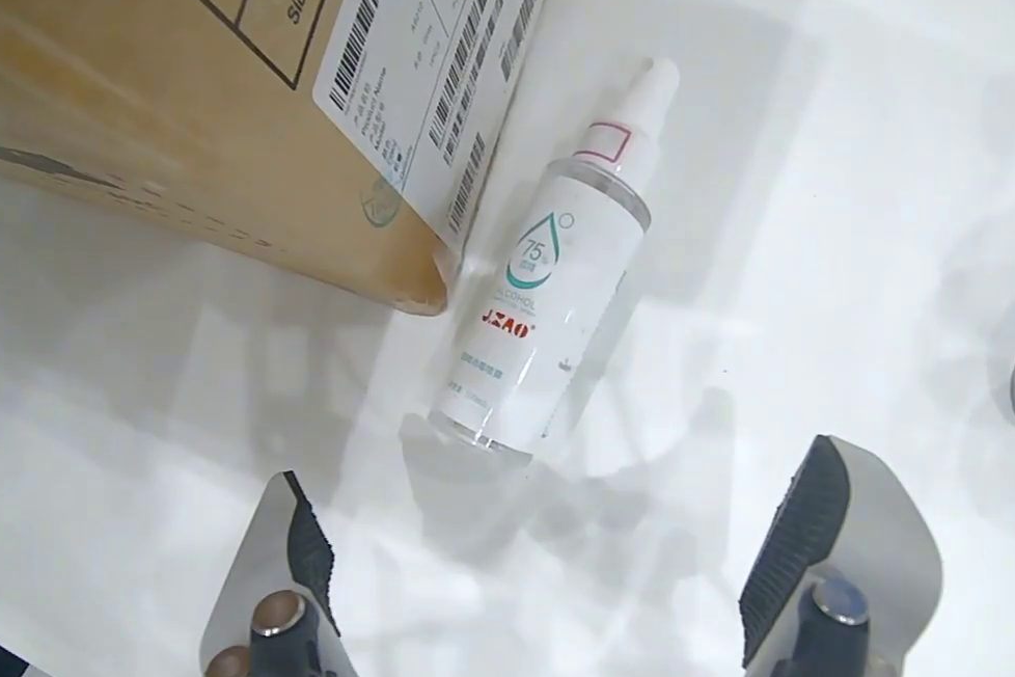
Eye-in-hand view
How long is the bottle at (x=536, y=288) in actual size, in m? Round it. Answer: 0.15
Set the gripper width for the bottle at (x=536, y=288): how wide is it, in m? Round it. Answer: 0.04
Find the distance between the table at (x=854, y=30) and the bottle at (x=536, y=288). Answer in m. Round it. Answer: 0.16
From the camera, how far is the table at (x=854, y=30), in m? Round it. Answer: 0.18
